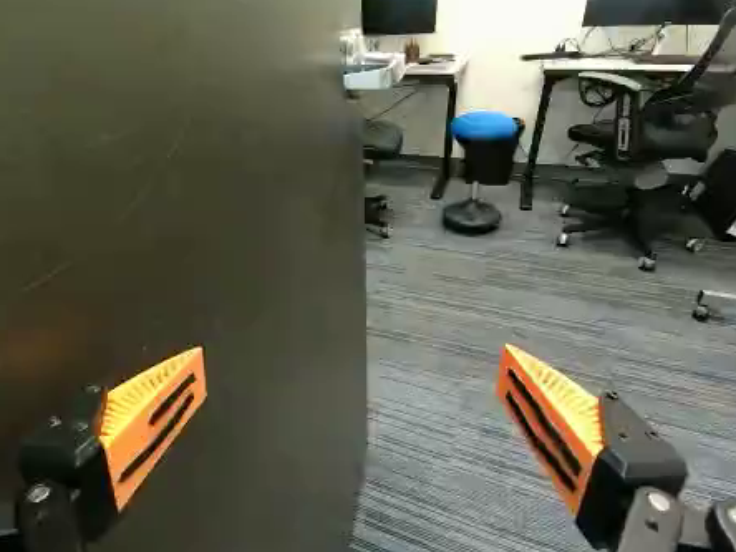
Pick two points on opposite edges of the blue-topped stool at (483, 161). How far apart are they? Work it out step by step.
True size ≈ 60.1 cm
Edge pixels: (476, 233), (489, 111)
Size in pixels = √((489 - 476)² + (233 - 111)²) = 123 px
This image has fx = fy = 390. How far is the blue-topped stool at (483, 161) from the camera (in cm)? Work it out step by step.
Depth = focal length · true size / size in pixels = 390 · 60.1 / 123 = 190.6 cm
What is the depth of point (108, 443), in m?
0.118
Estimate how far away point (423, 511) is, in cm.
97.4
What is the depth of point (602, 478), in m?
0.111
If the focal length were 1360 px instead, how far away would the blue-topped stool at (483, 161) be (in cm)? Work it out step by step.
Depth = focal length · true size / size in pixels = 1360 · 60.1 / 123 = 664.5 cm
